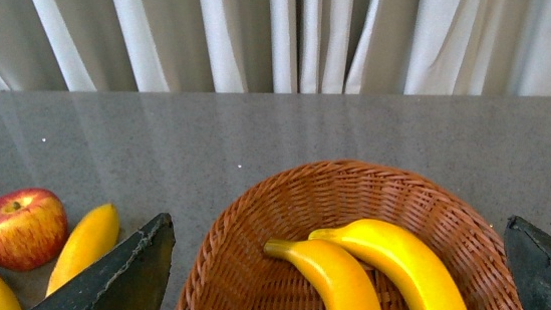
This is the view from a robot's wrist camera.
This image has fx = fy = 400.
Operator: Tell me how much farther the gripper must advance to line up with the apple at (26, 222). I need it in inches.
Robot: 7.6 in.
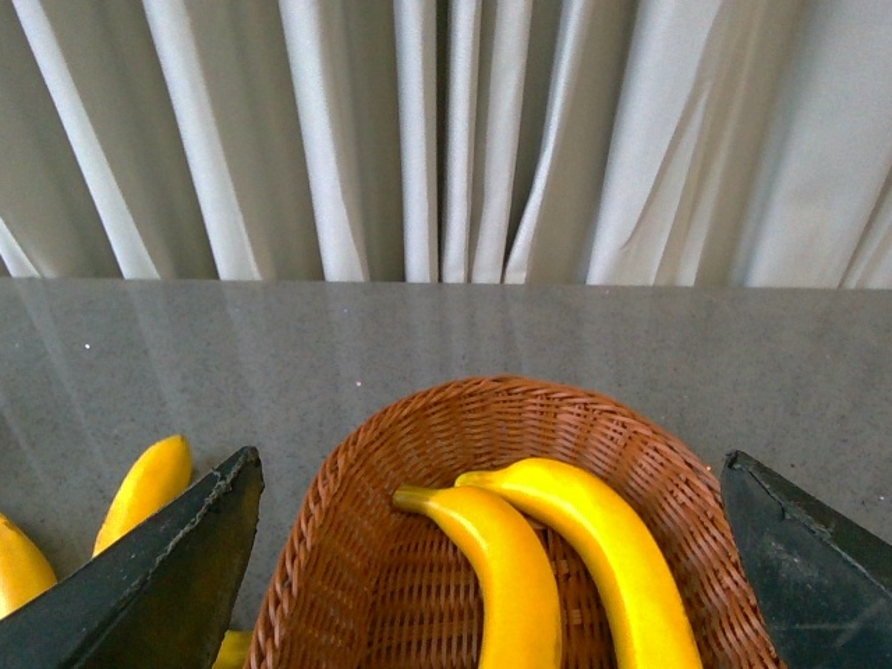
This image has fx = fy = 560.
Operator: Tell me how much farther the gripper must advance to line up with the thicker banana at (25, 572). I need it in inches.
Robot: 4.9 in.
